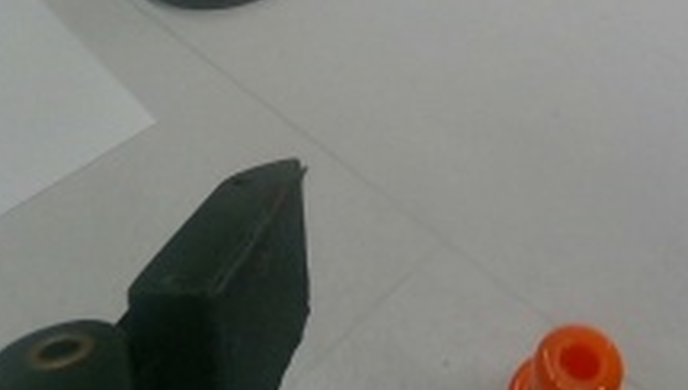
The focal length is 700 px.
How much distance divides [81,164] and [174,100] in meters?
0.036

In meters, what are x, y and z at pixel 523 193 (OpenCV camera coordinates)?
(0.054, 0.000, 0.203)

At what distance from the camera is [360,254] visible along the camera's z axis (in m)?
0.199

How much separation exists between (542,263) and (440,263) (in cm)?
2.8

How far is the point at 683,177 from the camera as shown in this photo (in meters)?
0.198

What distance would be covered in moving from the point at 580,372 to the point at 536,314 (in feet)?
0.137

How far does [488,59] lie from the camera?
23.7cm

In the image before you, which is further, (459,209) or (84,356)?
(459,209)

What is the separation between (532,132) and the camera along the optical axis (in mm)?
216

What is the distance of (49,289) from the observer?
0.208 metres

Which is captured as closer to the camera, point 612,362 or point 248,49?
point 612,362

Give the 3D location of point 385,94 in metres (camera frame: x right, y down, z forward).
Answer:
(0.015, -0.034, 0.234)

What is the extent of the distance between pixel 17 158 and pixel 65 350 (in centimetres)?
18.7

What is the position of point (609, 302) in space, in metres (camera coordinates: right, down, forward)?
(0.071, 0.029, 0.179)

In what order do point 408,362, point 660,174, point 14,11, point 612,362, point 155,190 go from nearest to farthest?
point 612,362 < point 408,362 < point 660,174 < point 155,190 < point 14,11

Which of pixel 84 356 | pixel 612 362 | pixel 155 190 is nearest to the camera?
pixel 84 356

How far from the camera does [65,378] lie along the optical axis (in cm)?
6.7

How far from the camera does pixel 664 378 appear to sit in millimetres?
165

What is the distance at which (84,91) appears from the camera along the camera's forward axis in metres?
0.254

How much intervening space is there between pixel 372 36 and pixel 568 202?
3.85 inches

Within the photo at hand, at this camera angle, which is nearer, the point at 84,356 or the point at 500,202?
the point at 84,356

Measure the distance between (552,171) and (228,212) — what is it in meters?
0.141

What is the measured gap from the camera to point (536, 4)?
0.825ft
